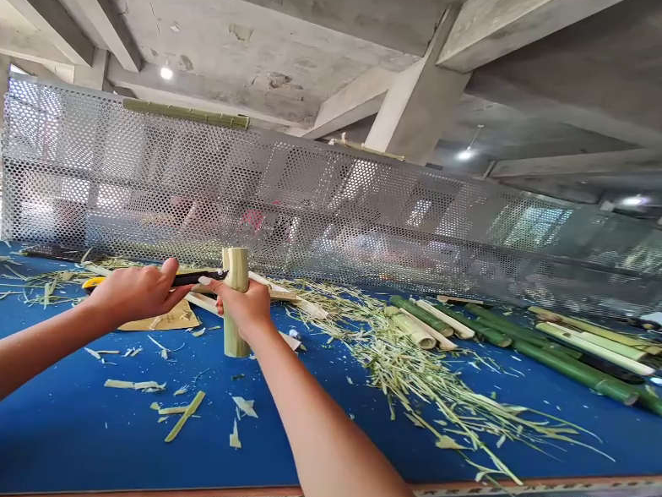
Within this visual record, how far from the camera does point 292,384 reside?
270 mm

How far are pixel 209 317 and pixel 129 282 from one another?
22.7 centimetres

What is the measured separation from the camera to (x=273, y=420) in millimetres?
283

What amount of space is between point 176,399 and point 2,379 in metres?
0.162

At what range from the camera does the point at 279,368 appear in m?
0.280

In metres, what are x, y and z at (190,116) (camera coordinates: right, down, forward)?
(-0.309, -0.404, 0.543)

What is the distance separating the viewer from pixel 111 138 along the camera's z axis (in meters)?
0.496

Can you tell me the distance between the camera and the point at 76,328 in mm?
192

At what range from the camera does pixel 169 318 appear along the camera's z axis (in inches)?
15.44

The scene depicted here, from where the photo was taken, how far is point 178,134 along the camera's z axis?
561 millimetres

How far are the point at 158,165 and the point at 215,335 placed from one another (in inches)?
21.67

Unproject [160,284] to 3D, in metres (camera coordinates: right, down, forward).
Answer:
(-0.191, 0.056, 0.267)

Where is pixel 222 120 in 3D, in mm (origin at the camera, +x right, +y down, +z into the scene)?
(-246, -403, 581)

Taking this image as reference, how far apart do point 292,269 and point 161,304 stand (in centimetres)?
67.9

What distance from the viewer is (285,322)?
53.1cm

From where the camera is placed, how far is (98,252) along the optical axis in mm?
558
